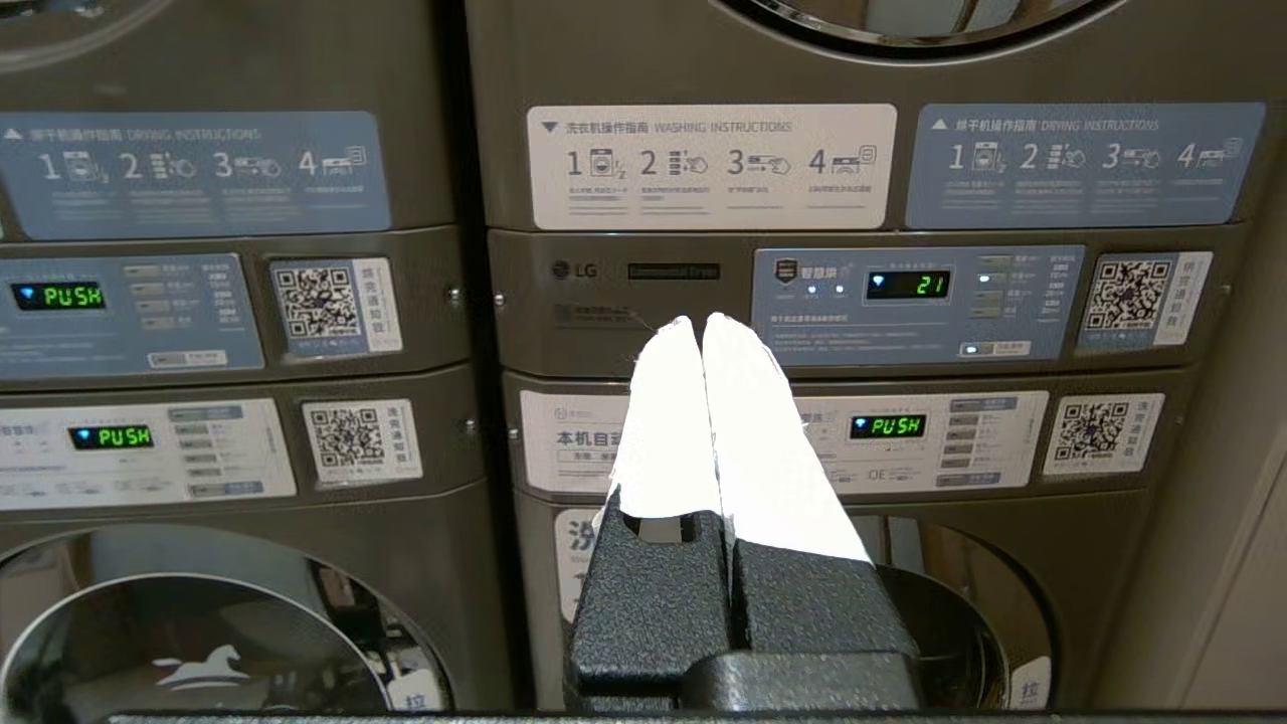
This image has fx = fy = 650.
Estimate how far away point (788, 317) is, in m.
0.547
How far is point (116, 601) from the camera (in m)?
0.666
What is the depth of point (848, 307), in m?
0.544
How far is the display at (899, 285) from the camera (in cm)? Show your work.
Physical size: about 7.0 cm
Opposite edges: (866, 286), (949, 284)
Size in the image = sqrt((949 - 866)^2 + (286 - 284)^2) = 83 px
Distance from the camera = focal length * physical size / size in the image = 650 * 7.0 / 83 = 54.8 cm
